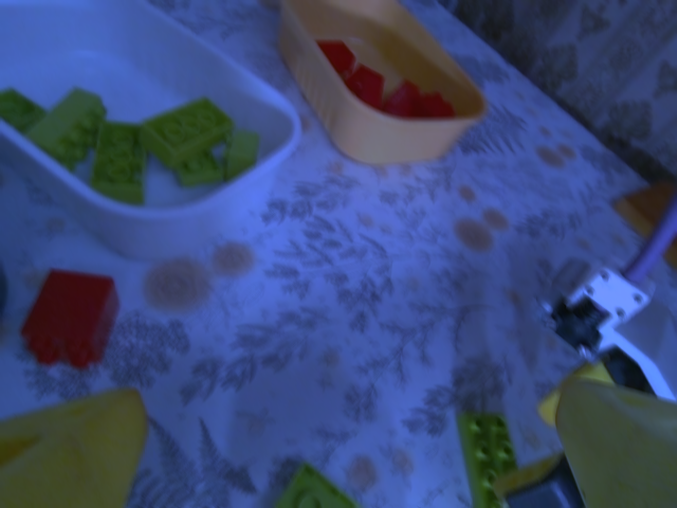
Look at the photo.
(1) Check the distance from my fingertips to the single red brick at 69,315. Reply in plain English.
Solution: Distance from the fingertips to the single red brick at 69,315: 18.0cm.
